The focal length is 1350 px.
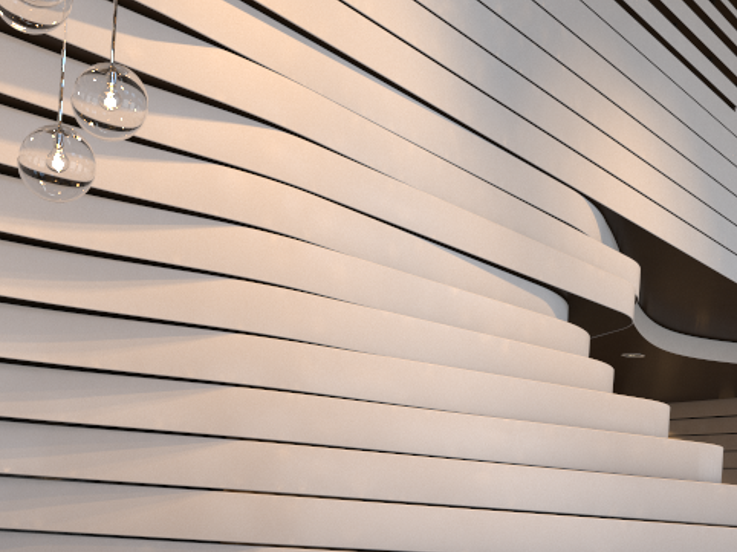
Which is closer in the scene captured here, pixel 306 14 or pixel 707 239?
pixel 306 14

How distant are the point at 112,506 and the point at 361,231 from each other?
1.43 meters

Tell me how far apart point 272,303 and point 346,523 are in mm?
808

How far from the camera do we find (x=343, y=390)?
487 cm

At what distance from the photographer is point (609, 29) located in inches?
283

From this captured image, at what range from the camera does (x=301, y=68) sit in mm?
4995

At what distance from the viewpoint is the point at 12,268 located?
4292 mm

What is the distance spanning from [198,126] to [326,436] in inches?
44.2

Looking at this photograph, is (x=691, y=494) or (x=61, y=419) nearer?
(x=61, y=419)

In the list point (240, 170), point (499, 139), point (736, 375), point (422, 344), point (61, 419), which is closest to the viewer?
point (61, 419)

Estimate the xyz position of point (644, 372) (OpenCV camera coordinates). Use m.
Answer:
(2.53, 0.87, 12.34)

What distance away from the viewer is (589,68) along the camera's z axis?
6971mm

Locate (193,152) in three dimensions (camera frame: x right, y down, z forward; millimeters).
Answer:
(-567, -390, 4578)

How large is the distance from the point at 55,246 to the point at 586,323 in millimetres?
3778

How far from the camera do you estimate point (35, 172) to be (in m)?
3.07

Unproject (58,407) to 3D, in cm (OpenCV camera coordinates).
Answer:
(-101, 43, 443)

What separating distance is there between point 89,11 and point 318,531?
1814 millimetres

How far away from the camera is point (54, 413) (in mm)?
4424

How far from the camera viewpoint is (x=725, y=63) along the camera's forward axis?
28.4 feet

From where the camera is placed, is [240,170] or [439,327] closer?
[240,170]

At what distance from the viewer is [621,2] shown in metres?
7.39

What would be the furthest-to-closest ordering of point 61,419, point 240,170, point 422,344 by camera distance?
point 422,344, point 240,170, point 61,419

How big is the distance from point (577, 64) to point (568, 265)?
101cm
